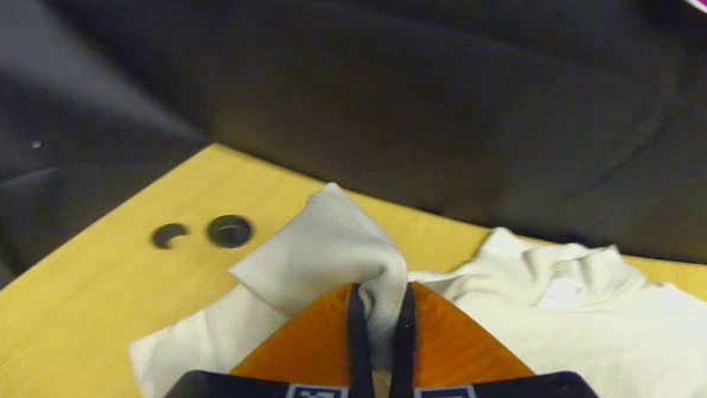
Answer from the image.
1. In terms of distance from the camera, does the cream long-sleeved garment at pixel (623, 353) exceed the tabletop at pixel (229, 231)? Reply YES or NO.
NO.
2. Say the depth of the surface at (287, 180).
About 18.7 inches.
3. Find the distance between the cream long-sleeved garment at pixel (623, 353) and the surface at (315, 334).
About 13.2 inches.
